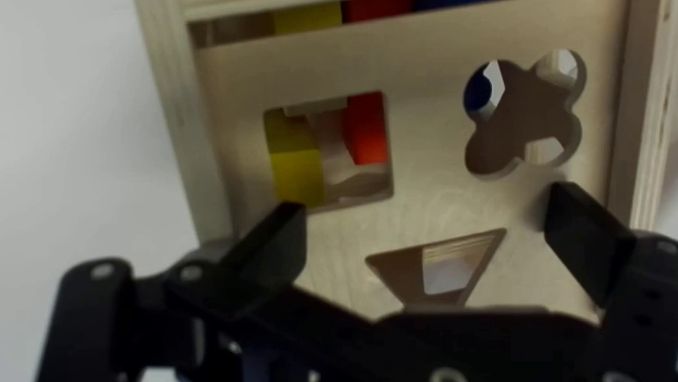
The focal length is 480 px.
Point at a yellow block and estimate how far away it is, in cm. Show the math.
Position in the image: (292, 146)
Edges: (270, 162), (320, 154)
Size in pixels = √((320 - 270)² + (162 - 154)²) = 51 px
Physical size ≈ 1.5 cm
Distance from the camera = focal length × physical size / size in pixels = 480 × 1.5 / 51 = 14.1 cm
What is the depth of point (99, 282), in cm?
10.1
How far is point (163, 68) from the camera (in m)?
0.121
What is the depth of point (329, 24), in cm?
13.7
